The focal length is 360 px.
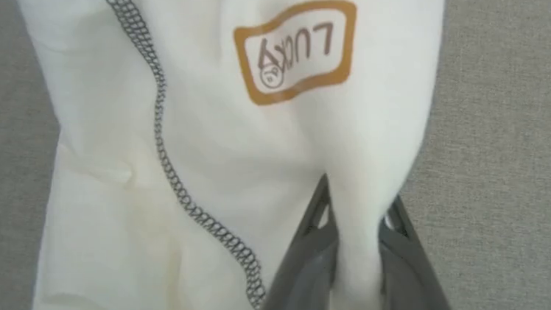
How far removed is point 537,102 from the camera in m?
0.18

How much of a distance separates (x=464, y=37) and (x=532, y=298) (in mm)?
142

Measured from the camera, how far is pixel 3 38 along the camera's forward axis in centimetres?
22.7

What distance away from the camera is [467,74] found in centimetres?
18.4

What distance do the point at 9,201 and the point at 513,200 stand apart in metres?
0.25

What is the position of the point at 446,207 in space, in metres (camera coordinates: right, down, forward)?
(0.083, 0.026, 0.167)

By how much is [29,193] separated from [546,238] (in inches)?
9.99

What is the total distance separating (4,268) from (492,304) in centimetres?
22.9

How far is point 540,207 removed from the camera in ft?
0.53

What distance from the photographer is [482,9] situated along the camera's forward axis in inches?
7.71

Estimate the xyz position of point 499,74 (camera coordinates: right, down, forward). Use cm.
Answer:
(12.3, -4.5, 18.3)

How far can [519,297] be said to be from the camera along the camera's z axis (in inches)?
6.08

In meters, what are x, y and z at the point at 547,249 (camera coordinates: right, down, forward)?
(0.132, 0.047, 0.158)

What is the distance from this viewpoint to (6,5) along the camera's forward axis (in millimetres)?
234

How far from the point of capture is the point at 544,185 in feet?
0.54

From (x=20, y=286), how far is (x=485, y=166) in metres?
0.23

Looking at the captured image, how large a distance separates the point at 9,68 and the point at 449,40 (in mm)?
243

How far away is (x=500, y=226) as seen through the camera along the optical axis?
16.2cm
